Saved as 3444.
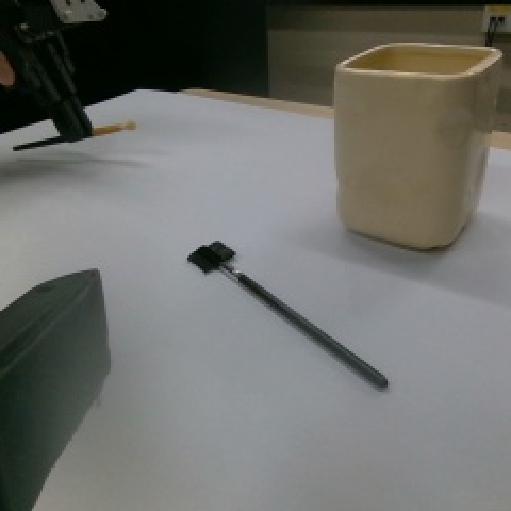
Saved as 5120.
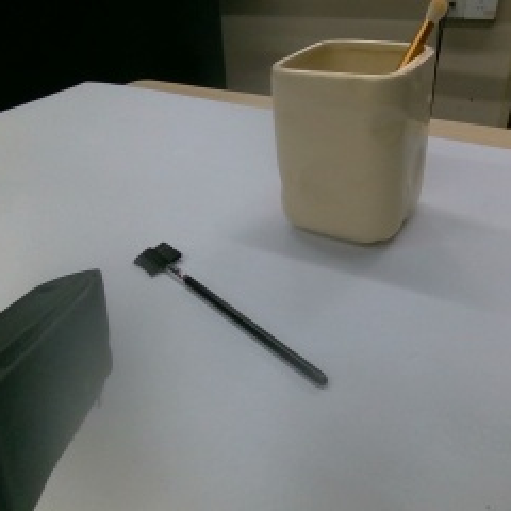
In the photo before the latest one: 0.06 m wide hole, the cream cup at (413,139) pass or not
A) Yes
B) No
B
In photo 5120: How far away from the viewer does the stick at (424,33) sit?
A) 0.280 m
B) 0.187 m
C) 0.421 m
A
